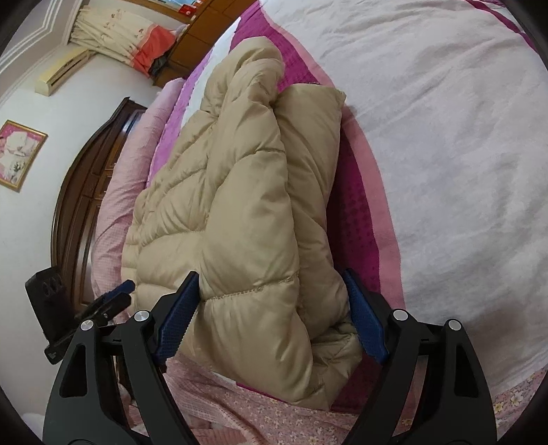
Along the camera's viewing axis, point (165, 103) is 1174 mm out.
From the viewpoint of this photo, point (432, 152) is 100 mm away.
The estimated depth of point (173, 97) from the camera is 1241 mm.
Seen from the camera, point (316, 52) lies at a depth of 203 mm.
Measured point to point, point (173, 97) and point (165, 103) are 116 mm apart.
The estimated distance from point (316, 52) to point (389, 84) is 137 mm.
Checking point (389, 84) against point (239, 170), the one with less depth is point (239, 170).
